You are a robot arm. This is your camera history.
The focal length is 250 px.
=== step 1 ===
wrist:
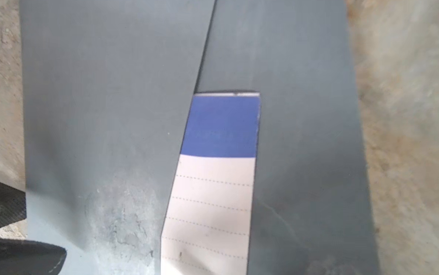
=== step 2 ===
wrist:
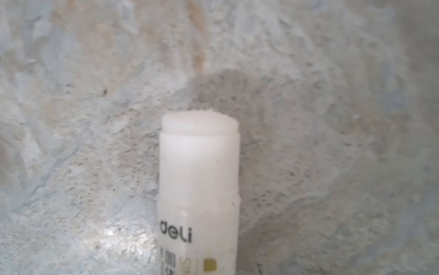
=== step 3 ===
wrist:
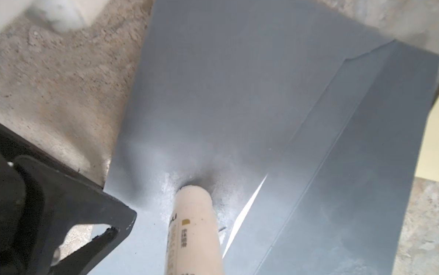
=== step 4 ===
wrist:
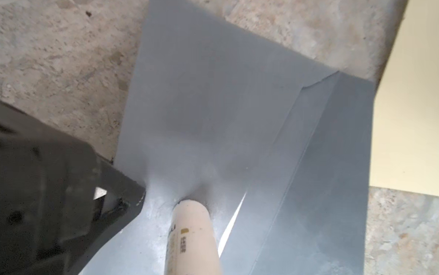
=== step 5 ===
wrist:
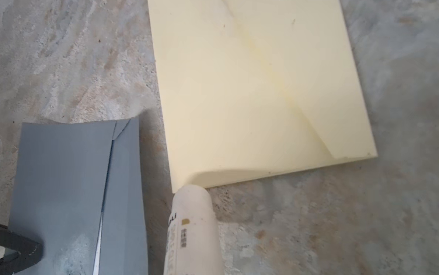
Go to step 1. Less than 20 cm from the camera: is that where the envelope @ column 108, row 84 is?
Yes.
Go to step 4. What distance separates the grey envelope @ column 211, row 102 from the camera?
Around 14.3 cm.
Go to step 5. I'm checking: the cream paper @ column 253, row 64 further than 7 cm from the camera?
Yes.
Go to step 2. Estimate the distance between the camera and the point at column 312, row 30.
That's 8.6 cm.
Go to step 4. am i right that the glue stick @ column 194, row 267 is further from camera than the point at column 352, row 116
No.
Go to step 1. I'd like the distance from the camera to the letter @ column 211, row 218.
Somewhere near 10.2 cm.
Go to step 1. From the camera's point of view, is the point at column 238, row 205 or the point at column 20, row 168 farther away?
The point at column 20, row 168 is further away.
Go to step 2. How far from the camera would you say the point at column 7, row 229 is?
Around 9.3 cm.
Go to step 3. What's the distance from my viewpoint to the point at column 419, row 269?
16.5 cm from the camera.
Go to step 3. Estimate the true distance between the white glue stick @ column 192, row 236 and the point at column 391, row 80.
Estimated: 11.8 cm.
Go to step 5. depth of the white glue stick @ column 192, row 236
The camera is 10.0 cm from the white glue stick @ column 192, row 236.
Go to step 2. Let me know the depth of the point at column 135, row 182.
Approximately 9.1 cm.
